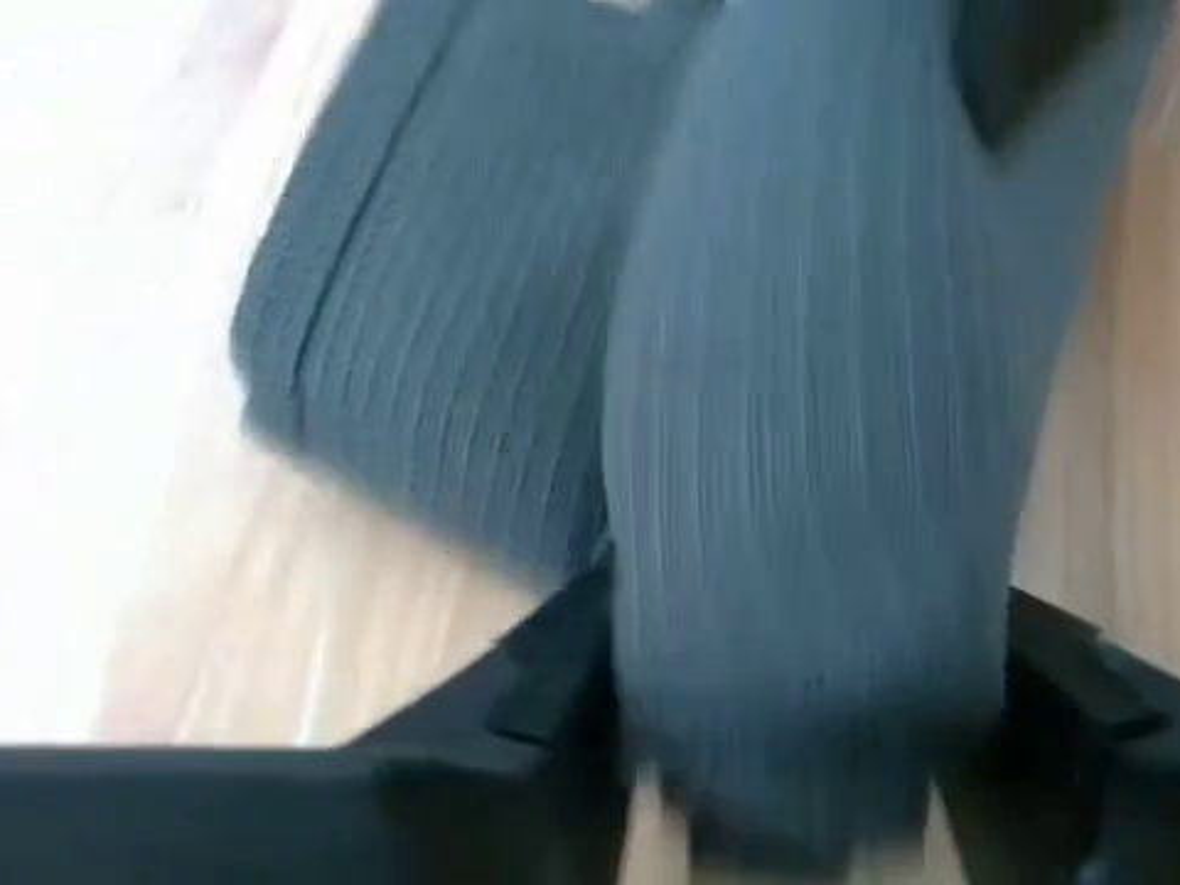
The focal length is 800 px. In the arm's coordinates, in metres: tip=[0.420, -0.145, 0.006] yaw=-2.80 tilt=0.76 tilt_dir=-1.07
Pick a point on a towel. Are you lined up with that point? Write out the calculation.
Towel: at (822, 421)
Where the gripper would land, going straight down: (766, 590)
Gap right in the picture: about 0.008 m
Gap up in the picture: about 0.006 m
Picture right, in the arm's axes = (cos(yaw), sin(yaw)) = (cos(-2.80), sin(-2.80)) = (-0.942, -0.335)
Picture up, in the arm's axes = (-sin(yaw), cos(yaw)) = (0.335, -0.942)
Move = gap right * picture right + gap up * picture up = 0.008 * (-0.942, -0.335) + 0.006 * (0.335, -0.942) = (-0.006, -0.008) m
New position = tip + move = (0.420, -0.145) + (-0.006, -0.008) = (0.414, -0.153) m
Distance to move = sqrt((-0.006)^2 + (-0.008)^2) = 0.010 m
Lined up (within 0.02 m)? 0.010 < 0.02, so yes
